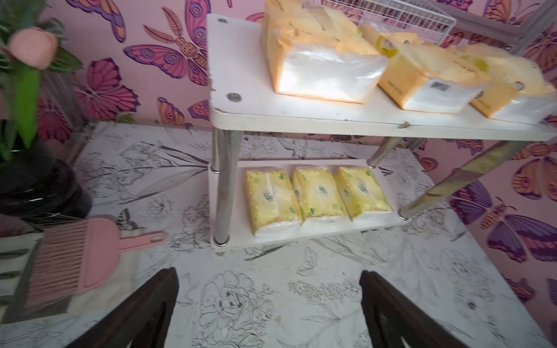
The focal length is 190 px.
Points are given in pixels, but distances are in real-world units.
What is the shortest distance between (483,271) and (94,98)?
1134 millimetres

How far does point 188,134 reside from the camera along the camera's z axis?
58.8 centimetres

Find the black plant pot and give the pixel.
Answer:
[36,186]

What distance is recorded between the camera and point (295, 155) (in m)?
0.64

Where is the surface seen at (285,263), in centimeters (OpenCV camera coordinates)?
(3.4, 19.1, 43.0)

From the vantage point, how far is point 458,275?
509 millimetres

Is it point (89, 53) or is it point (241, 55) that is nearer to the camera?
point (241, 55)

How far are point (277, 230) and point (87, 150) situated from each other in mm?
504

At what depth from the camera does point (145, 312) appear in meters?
0.07

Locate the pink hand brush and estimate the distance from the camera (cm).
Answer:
(76, 250), 34.4 cm

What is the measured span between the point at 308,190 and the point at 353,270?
0.674 ft

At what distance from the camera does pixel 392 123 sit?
7.48 inches

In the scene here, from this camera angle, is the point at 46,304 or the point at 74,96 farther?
the point at 74,96

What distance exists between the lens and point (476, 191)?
24.58 inches

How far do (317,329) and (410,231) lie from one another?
385 millimetres

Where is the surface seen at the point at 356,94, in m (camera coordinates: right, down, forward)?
(0.082, -0.067, 0.184)

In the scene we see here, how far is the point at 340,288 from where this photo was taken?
42.3cm

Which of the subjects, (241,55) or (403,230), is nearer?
(241,55)

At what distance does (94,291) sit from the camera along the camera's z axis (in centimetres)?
32.8
